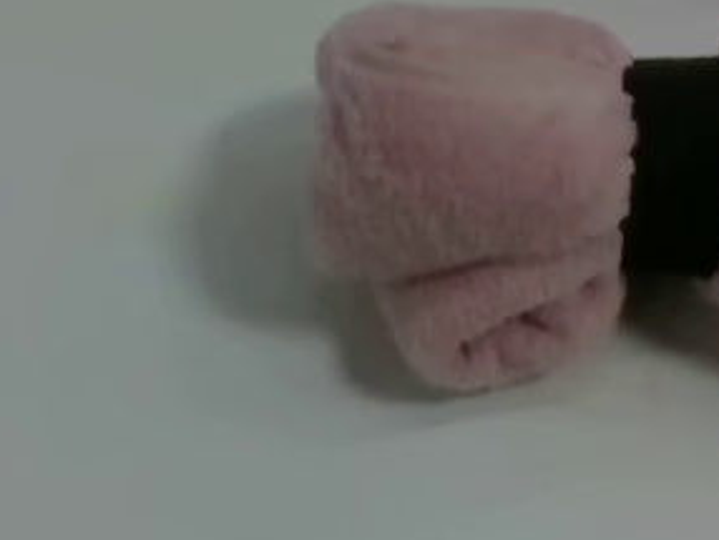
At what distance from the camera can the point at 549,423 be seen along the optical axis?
41.9 centimetres

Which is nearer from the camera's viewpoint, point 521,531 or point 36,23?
point 521,531

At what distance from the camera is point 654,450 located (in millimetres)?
413

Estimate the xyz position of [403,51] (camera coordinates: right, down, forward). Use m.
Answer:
(0.011, -0.055, 0.386)

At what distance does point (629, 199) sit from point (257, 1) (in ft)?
0.59

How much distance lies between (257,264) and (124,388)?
0.06 m

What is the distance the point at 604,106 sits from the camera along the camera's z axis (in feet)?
1.26

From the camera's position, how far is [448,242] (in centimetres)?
39.0

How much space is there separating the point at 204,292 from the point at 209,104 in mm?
75

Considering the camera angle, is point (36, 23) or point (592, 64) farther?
point (36, 23)

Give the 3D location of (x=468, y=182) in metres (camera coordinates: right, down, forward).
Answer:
(0.027, -0.022, 0.379)

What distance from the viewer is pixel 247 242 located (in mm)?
459

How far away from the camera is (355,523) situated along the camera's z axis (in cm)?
40.2

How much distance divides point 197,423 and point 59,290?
2.54 inches

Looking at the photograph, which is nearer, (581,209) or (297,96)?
(581,209)

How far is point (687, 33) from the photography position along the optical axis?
1.634 ft

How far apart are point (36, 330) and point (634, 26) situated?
216mm

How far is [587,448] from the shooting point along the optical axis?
0.41 m

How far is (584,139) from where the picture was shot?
0.38m

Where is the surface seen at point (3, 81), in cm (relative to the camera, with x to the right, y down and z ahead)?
(-11.8, -6.2, 50.3)

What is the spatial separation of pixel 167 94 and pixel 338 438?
143mm
